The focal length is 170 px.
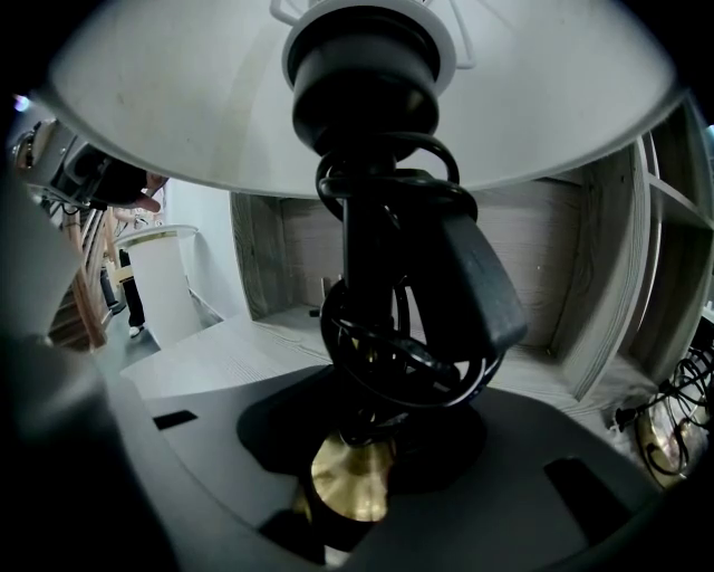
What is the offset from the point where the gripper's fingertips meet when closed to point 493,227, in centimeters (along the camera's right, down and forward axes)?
(19.8, -13.5, 9.0)

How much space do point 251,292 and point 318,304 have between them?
15.3cm

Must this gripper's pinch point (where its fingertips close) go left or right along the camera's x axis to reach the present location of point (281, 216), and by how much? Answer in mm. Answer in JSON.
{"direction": "left", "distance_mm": 181}

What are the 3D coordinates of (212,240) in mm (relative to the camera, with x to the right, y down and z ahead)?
(-786, -237, 718)

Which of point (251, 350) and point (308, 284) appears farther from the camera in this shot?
point (308, 284)

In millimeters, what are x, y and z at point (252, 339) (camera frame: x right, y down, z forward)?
(-196, 99, 271)

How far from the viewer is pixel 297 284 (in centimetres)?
41.0

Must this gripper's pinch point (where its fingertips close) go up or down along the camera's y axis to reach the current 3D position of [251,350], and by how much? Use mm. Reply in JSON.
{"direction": "down", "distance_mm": 55}

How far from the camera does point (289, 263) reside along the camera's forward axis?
1.318ft

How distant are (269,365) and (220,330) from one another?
7.48 inches

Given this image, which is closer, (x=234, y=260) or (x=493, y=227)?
(x=493, y=227)

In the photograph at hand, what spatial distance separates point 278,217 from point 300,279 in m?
0.16

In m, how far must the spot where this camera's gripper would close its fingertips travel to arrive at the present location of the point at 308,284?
0.31

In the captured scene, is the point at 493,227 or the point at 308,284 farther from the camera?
the point at 308,284

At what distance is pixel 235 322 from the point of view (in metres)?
0.33

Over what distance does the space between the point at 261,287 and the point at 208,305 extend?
52.19 inches

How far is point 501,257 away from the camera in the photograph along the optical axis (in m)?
0.20

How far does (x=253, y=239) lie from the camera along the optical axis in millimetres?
317

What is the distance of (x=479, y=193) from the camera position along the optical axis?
0.629ft

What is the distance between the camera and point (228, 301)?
0.81 metres

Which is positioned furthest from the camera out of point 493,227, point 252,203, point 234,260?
point 234,260

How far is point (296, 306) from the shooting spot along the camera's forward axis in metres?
0.40

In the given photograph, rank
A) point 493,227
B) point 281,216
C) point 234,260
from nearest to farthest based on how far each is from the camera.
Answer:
point 493,227, point 281,216, point 234,260

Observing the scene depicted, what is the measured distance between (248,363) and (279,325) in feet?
0.37

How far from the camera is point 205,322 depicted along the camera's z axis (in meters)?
1.06

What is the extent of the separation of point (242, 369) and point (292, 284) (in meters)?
0.25

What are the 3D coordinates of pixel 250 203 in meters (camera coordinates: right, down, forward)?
(-0.228, -0.170, 0.296)
